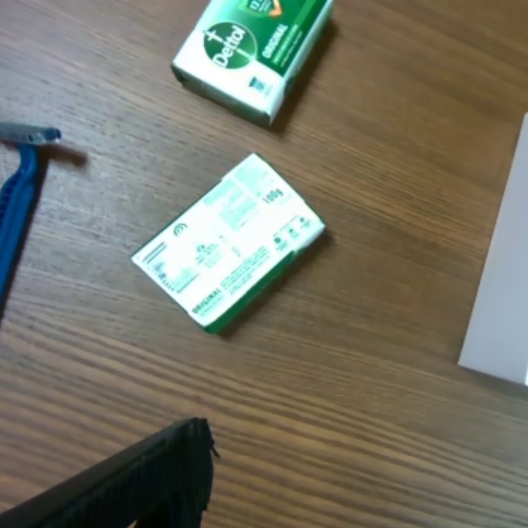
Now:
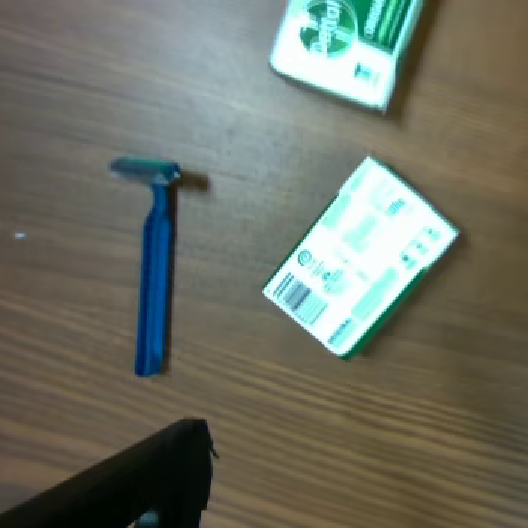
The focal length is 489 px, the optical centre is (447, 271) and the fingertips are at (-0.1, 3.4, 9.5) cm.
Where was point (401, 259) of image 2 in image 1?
[273, 240]
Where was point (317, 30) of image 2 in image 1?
[221, 44]
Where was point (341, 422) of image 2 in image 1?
[190, 408]
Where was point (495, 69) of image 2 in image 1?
[365, 109]
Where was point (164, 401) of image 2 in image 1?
out of view
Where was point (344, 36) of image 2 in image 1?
[244, 55]
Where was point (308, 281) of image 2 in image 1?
[181, 251]
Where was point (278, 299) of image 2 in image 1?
[146, 266]
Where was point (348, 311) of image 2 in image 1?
[218, 283]
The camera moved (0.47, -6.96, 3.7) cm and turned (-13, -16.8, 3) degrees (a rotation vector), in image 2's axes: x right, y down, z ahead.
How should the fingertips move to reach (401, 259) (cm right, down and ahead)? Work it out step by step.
Same point in image 1: (273, 240)
Lens distortion: small
Corrected for the turn = (273, 240) rotated by (13, 16.8, -3) degrees = (416, 135)
Parallax in y = 135 - 259 = -124 px
Pixels from centre = 135 - 271 = -136 px
Depth = (focal length * move down - pixels from centre * move ahead) / parallax = (489 * (-6.96) - (-136) * 3.7) / (-124) = (-3403.44 - (-503.2)) / (-124) = -2900.24 / (-124) = 23.4 cm
Right of the camera = (x - centre x) * depth / focal length = (401 - 447) * 23.4 / 489 = -2.2 cm
Down from the camera = (y - centre y) * depth / focal length = (259 - 271) * 23.4 / 489 = -0.6 cm
Offset = (right, down, depth) - fingertips = (-2.2, -0.6, 23.4) - (-0.1, 3.4, 9.5) = (-2.1, -4.0, 13.9) cm
Between the fingers? no
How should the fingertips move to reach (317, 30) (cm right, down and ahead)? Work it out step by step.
Same point in image 1: (221, 44)
Lens distortion: small
Corrected for the turn = (221, 44) rotated by (13, 16.8, -3) degrees = (346, -69)
Parallax in y = -69 - 30 = -99 px
Pixels from centre = -69 - 271 = -340 px
Depth = (focal length * move down - pixels from centre * move ahead) / parallax = (489 * (-6.96) - (-340) * 3.7) / (-99) = (-3403.44 - (-1258)) / (-99) = -2145.44 / (-99) = 21.7 cm
Right of the camera = (x - centre x) * depth / focal length = (317 - 447) * 21.7 / 489 = -5.8 cm
Down from the camera = (y - centre y) * depth / focal length = (30 - 271) * 21.7 / 489 = -10.7 cm
Offset = (right, down, depth) - fingertips = (-5.8, -10.7, 21.7) - (-0.1, 3.4, 9.5) = (-5.7, -14.1, 12.2) cm
Between the fingers? no
